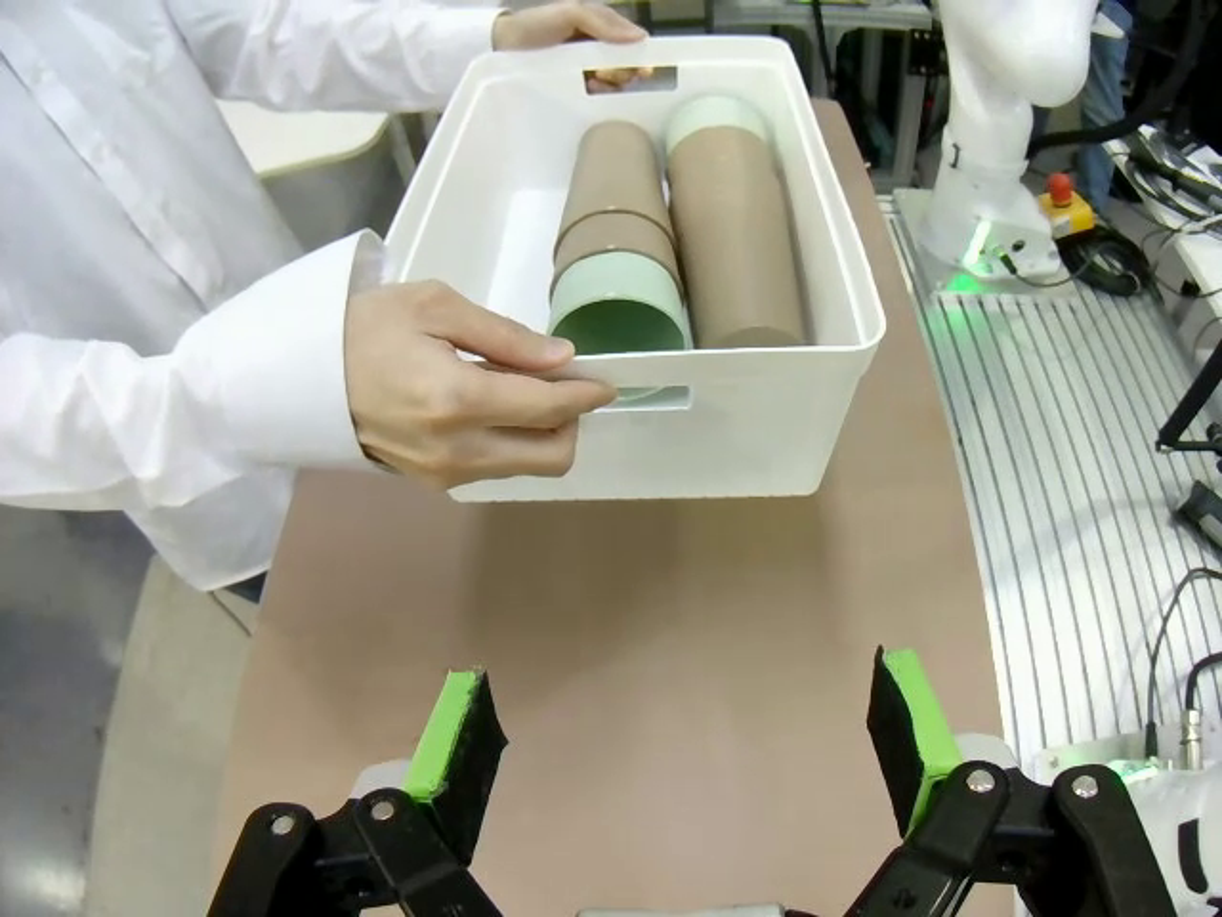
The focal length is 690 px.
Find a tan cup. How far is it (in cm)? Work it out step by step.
Pixel: (728, 191)
Opposite edges: (679, 248), (789, 230)
Size in the image = √((789 − 679)² + (248 − 230)²) = 111 px
True size ≈ 7.1 cm
Depth = focal length × true size / size in the image = 690 × 7.1 / 111 = 44.1 cm
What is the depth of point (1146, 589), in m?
0.582
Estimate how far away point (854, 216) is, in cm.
73.9
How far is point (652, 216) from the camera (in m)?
0.416
